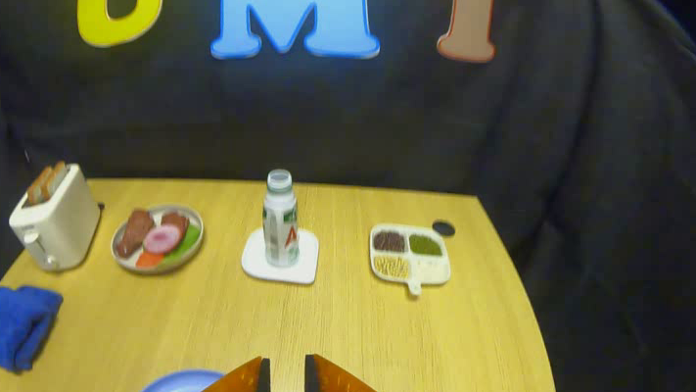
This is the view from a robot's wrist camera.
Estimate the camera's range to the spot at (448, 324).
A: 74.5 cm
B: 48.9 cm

B

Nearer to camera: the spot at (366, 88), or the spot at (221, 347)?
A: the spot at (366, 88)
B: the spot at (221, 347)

B

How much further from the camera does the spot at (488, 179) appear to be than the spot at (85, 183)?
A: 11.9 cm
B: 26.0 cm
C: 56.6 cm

B

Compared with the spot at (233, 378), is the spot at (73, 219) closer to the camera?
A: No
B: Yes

A

